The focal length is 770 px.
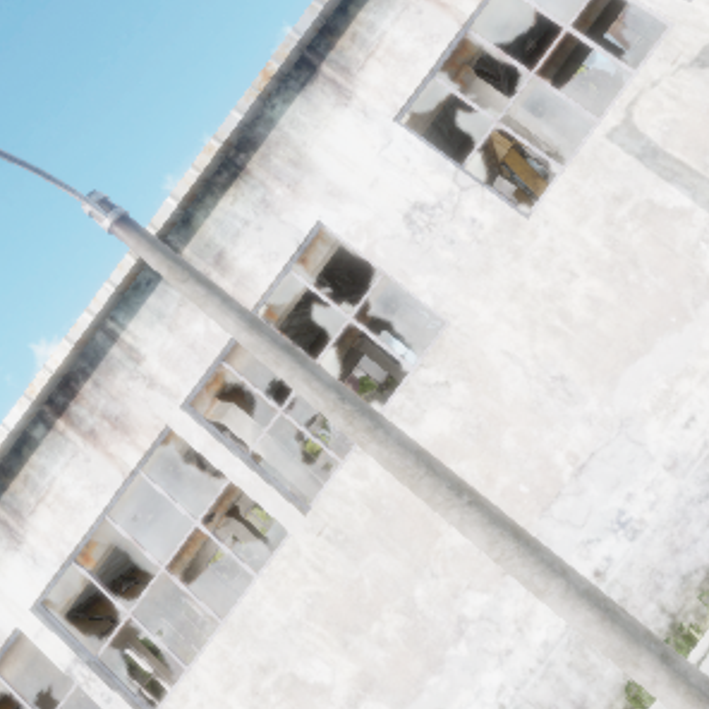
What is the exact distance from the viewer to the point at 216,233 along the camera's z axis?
12.5m

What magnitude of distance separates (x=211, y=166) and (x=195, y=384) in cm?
350

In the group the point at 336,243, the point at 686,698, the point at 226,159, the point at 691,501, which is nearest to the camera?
the point at 686,698

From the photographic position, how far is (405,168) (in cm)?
1166

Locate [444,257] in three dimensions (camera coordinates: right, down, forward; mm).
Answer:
(1403, -1554, 11707)

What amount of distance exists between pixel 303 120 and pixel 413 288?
3224 millimetres

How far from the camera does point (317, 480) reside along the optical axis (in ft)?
51.5

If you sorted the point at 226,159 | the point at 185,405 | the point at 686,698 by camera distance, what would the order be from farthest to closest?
the point at 185,405
the point at 226,159
the point at 686,698

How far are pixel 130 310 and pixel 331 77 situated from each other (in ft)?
16.5

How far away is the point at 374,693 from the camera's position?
12780 mm

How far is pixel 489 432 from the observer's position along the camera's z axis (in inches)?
468

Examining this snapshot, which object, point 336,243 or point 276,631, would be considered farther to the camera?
point 336,243

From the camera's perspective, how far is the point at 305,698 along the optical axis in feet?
42.8

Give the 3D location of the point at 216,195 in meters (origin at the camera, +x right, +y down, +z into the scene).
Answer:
(-2.22, -2.66, 12.41)

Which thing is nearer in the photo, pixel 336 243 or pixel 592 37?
pixel 336 243

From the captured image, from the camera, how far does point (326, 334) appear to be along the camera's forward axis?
3128cm

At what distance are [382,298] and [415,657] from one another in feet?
53.6

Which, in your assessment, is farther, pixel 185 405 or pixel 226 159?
pixel 185 405

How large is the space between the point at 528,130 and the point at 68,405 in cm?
941

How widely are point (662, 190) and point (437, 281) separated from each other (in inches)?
144

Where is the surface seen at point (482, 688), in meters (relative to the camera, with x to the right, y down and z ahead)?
(1.95, 4.73, 12.39)

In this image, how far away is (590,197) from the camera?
36.4 ft

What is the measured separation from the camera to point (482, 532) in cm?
738
